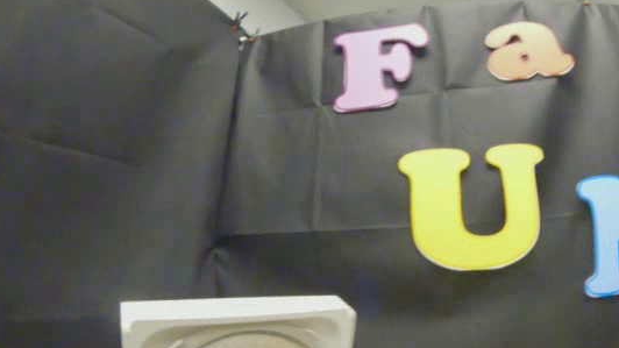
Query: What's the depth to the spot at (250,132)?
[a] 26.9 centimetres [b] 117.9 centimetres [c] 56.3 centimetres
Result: [b]
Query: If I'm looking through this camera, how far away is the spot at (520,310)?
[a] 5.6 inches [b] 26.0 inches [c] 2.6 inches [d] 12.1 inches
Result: [b]
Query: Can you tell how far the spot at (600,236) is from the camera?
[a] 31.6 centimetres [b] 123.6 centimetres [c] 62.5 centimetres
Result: [c]
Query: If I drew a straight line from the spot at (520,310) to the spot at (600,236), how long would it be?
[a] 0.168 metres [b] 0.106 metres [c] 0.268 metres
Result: [c]
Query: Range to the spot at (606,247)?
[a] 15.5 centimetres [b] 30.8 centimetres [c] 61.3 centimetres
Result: [c]
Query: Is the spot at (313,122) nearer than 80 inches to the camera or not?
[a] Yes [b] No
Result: [a]
